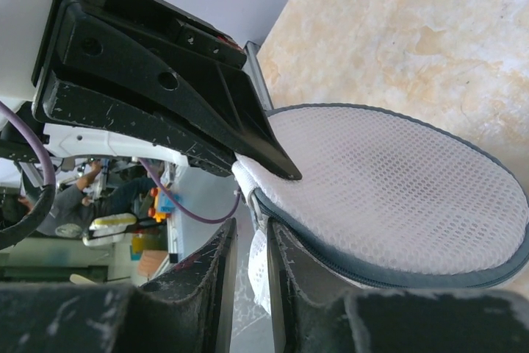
**Question:** Distance from the end of the fingers to the dark zip near (x=508, y=276), please. Use cm. No need to be exact.
**Answer:** 12

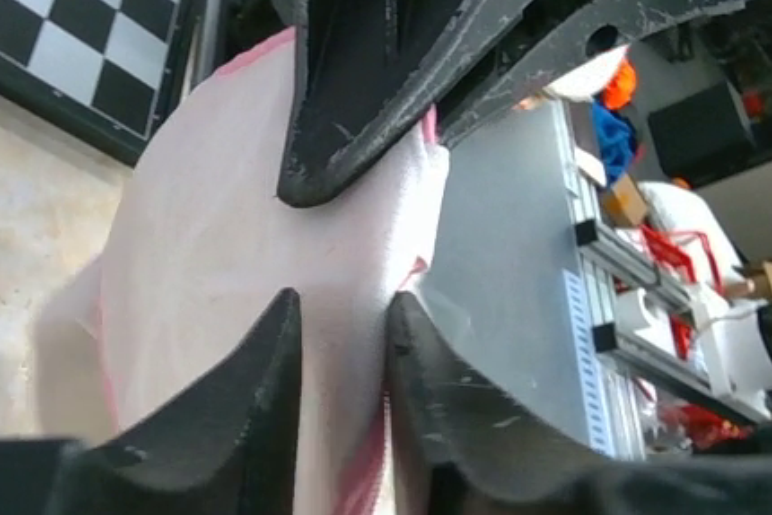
**Question:** Distance from the end of the fingers to the bag near (x=209, y=244), please. Use cm. No need to be exact.
**Answer:** 5

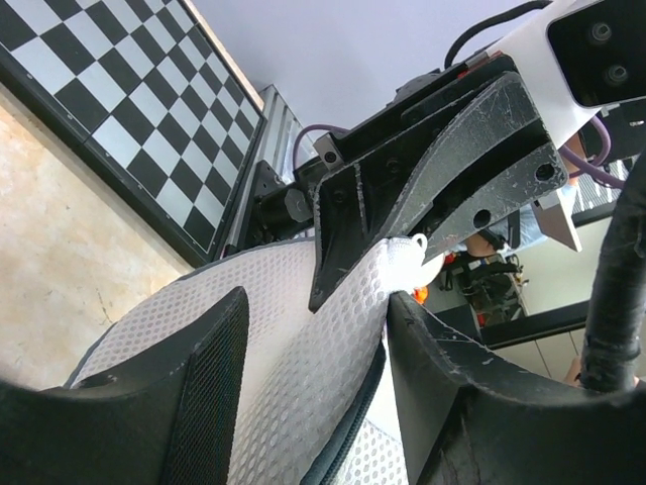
**Question:** Distance from the end of the fingers to the checkerboard near (x=116, y=65), please. Use cm. No need to be exact.
**Answer:** 36

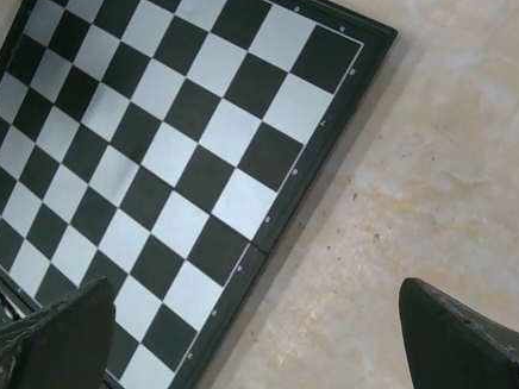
**Question:** Distance from the end of the fingers to the checkerboard near (x=151, y=135), please. Use cm. No need to be exact.
**Answer:** 26

